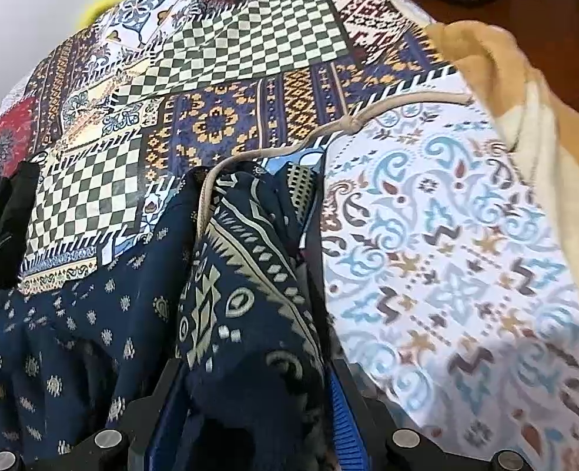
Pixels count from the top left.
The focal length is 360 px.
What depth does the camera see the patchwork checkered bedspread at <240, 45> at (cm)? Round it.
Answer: 40cm
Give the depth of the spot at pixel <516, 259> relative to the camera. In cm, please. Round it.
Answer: 12cm
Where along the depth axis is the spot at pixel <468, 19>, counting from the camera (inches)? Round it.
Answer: 38in
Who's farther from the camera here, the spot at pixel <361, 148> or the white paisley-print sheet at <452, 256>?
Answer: the spot at pixel <361, 148>
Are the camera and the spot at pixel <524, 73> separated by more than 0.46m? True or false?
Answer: false
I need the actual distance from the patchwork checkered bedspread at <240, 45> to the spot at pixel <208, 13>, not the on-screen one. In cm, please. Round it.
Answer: 11cm
